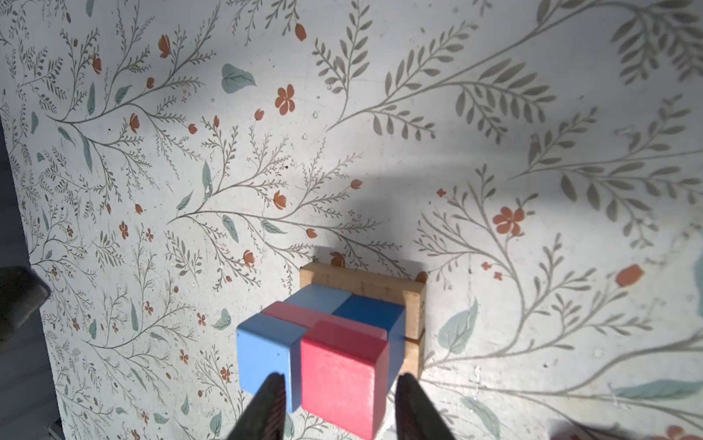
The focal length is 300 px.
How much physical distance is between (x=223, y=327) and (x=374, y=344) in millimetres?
187

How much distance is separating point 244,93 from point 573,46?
181 mm

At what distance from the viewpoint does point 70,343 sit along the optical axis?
40.7cm

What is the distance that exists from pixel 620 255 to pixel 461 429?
0.380ft

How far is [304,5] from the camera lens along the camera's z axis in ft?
0.560

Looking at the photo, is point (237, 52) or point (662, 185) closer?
point (662, 185)

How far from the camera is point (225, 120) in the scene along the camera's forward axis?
0.212 metres

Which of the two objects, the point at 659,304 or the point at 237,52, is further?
the point at 237,52

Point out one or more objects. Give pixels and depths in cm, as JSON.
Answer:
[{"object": "red cube", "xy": [341, 375], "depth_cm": 10.4}]

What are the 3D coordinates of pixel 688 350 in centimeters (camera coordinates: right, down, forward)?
(13.2, 4.8, 12.1)

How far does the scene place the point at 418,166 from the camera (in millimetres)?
156

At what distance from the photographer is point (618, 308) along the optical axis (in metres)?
0.128

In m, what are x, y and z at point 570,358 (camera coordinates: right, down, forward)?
(0.100, 0.059, 0.139)

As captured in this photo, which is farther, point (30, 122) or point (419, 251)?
point (30, 122)

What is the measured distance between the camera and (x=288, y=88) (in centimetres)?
18.4

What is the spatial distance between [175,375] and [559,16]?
0.386 m

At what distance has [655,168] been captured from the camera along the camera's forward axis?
11.7cm

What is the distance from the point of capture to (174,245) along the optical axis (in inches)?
10.30
